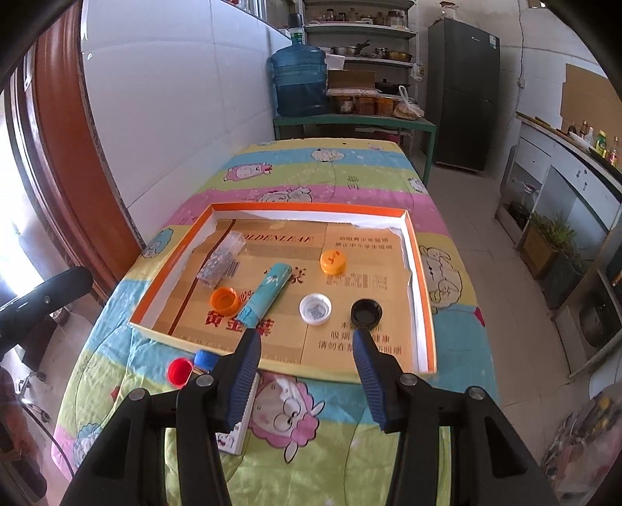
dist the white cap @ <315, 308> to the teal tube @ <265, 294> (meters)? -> Approx. 0.052 meters.
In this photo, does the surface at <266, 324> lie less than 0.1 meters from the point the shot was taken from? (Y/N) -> N.
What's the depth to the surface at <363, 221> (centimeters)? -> Approx. 32.8 centimeters.
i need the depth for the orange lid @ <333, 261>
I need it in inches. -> Approx. 10.4 inches.
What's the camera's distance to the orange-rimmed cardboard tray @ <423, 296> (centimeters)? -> Approx. 21.1 centimeters.
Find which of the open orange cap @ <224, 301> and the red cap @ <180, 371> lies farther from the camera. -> The open orange cap.
